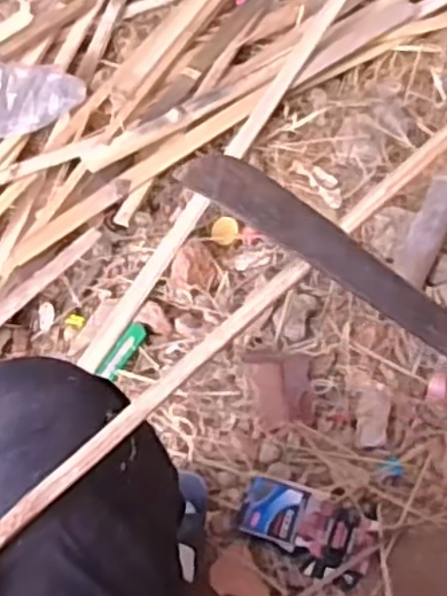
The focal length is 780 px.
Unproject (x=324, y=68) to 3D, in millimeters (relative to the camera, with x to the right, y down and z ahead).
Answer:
(136, -310, 1044)

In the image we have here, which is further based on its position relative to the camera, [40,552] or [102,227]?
[102,227]

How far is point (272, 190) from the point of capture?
47.7cm

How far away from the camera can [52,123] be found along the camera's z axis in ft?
3.470

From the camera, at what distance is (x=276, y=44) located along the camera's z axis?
1107mm

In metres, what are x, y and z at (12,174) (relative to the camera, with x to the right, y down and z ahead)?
(-0.276, -0.162, 1.009)

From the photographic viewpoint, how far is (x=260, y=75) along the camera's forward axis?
1.051m

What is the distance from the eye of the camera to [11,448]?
46.7cm

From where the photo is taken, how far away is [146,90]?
106.8 cm

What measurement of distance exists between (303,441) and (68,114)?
539mm

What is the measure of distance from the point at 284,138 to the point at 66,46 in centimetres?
35.0

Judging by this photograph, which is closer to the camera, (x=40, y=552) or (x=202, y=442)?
(x=40, y=552)

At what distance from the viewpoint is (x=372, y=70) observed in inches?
43.45

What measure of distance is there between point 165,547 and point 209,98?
68.5 cm

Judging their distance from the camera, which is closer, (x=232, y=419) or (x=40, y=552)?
(x=40, y=552)

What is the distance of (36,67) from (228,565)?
69.9 centimetres

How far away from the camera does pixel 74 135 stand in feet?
3.401

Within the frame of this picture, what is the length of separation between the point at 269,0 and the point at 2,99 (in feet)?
1.402

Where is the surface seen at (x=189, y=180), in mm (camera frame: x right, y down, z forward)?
(-21, -72, 470)

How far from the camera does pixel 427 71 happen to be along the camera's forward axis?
1086 mm

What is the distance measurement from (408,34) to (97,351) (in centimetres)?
63.9
